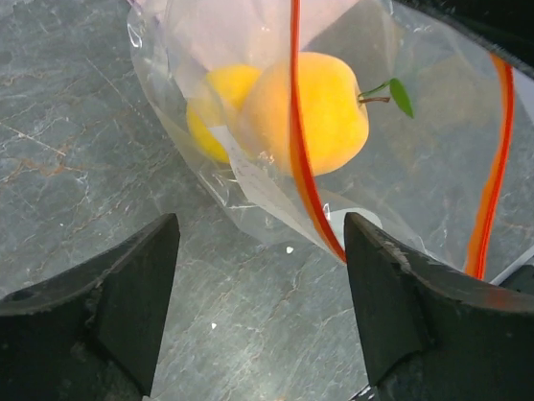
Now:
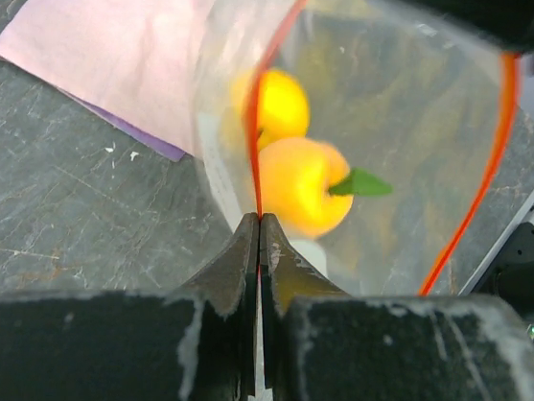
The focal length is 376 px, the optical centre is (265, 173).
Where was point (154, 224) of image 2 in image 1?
[175, 152]
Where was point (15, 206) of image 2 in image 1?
[33, 86]
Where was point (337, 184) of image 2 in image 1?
moved
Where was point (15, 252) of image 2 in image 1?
[20, 134]
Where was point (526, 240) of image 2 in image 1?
[526, 282]
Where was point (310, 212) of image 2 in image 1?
moved
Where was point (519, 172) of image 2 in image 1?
out of view
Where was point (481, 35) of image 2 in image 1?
moved
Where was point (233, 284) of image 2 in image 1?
on the gripper
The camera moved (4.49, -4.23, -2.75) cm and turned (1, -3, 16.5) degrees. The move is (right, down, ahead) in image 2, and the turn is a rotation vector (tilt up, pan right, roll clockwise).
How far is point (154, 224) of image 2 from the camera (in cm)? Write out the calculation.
Match in image 1: (175, 152)
Lens distortion: small
Without the rotation = (175, 152) rotated by (-1, 3, -16.5) degrees = (194, 182)
Shift in y = 182 - 224 = -42 px
Pixels from centre = 182 - 173 = 9 px
Depth = (focal length * move down - pixels from centre * move ahead) / shift = (376 * (-4.23) - 9 * (-2.75)) / (-42) = (-1590.48 - (-24.75)) / (-42) = -1565.73 / (-42) = 37.3 cm
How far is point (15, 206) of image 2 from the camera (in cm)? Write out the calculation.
Match in image 1: (33, 86)
Lens distortion: small
Without the rotation = (33, 86) rotated by (-1, 3, -16.5) degrees = (46, 160)
Shift in y = 160 - 206 = -46 px
Pixels from centre = 160 - 173 = -13 px
Depth = (focal length * move down - pixels from centre * move ahead) / shift = (376 * (-4.23) - (-13) * (-2.75)) / (-46) = (-1590.48 - 35.75) / (-46) = -1626.23 / (-46) = 35.4 cm
